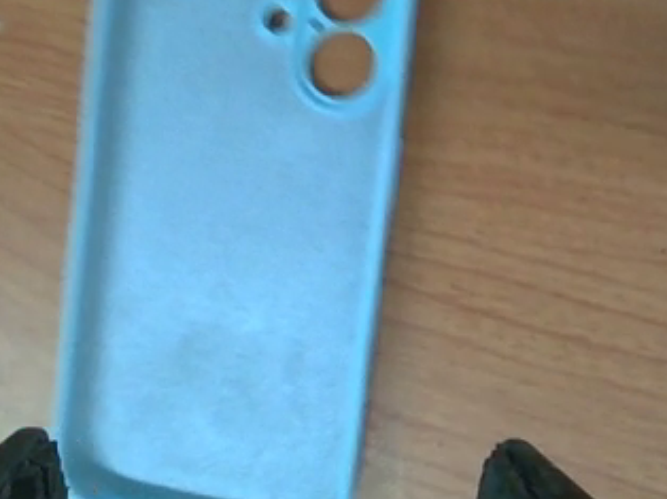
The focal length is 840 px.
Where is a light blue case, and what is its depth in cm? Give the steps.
Pixel: (232, 187)
Endpoints: (72, 208), (385, 239)
Apparent span = √((385 − 72)² + (239 − 208)²) = 315 px
Actual span ≈ 7.7 cm
Depth = focal length × actual span / apparent span = 840 × 7.7 / 315 = 20.5 cm
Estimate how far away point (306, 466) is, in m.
0.20
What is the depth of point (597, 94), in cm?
18.7
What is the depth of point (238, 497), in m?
0.21
